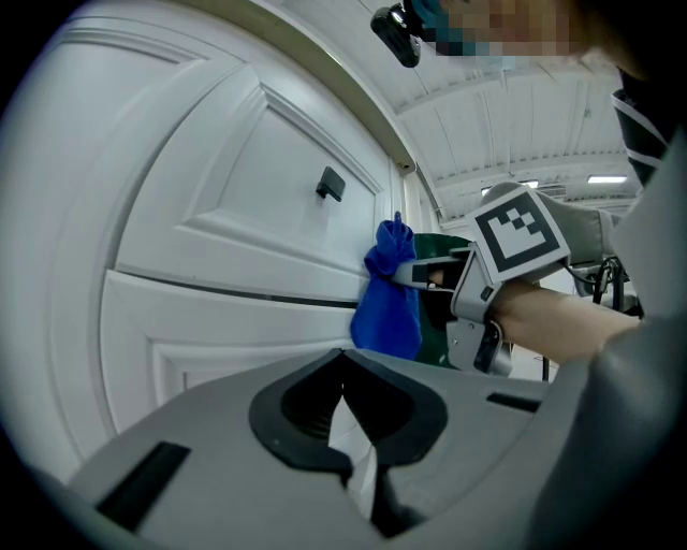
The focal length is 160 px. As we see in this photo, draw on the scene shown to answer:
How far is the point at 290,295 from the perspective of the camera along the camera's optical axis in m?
0.123

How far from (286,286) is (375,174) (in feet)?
0.773

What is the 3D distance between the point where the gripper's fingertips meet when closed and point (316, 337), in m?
0.041

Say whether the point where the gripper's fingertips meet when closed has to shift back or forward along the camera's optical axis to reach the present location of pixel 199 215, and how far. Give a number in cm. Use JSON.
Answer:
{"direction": "back", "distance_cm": 3.3}

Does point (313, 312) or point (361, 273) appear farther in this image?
point (361, 273)

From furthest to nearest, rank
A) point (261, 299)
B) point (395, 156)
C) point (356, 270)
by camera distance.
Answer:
1. point (395, 156)
2. point (356, 270)
3. point (261, 299)

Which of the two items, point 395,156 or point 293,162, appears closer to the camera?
point 293,162

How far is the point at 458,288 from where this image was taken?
0.115 m

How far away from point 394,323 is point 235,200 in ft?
0.657

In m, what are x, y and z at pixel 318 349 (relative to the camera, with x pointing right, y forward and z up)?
(-0.022, 0.136, -0.069)

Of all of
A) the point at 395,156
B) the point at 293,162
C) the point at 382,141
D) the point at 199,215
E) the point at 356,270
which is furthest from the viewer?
the point at 395,156

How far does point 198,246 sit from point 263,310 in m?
0.059

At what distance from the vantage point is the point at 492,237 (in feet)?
0.324

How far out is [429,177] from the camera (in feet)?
8.659

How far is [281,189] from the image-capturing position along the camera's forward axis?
12.7cm

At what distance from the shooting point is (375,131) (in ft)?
0.839

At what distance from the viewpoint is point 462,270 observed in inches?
5.20

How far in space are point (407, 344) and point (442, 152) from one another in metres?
3.438

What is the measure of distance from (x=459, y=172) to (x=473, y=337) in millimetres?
3917

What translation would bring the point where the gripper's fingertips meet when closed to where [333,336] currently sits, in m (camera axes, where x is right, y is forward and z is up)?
(-0.017, 0.041, -0.009)

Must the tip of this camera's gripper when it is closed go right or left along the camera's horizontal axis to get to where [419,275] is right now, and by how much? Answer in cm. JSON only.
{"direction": "right", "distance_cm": 7.5}

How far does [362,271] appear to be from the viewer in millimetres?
199

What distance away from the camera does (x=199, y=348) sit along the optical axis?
7.0 centimetres

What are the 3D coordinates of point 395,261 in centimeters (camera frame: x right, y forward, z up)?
(6.4, 19.1, 1.4)

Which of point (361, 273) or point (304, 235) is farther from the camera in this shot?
point (361, 273)

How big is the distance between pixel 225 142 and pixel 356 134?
0.218 meters

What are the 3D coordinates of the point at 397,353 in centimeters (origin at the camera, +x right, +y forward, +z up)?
(6.7, 18.2, -10.0)
